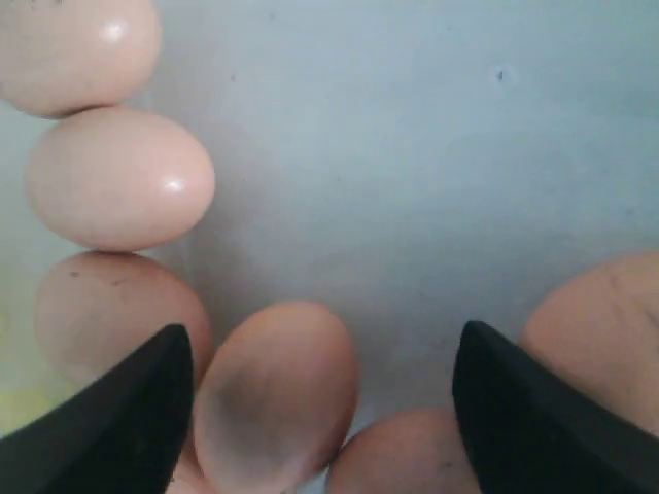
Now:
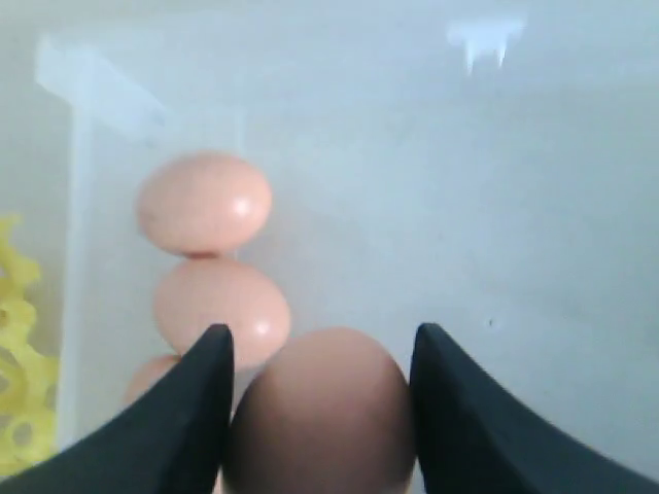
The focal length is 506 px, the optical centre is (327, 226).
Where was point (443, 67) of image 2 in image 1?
out of view
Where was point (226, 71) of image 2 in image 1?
out of view
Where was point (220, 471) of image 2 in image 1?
on the gripper
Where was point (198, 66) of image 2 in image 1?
out of view
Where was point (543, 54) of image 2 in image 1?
out of view
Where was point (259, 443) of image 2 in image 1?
moved
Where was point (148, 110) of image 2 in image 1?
out of view
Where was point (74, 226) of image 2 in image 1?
out of view
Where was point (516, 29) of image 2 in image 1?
out of view
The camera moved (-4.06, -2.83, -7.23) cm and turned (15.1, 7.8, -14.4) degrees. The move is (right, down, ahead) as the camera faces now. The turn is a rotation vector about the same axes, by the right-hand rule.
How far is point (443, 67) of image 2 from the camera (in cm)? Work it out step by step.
Same point in image 1: out of view, so can't triangulate
Depth by eye: about 25.2 cm
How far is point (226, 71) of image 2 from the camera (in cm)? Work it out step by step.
Same point in image 1: out of view, so can't triangulate
Depth by eye: about 28.2 cm
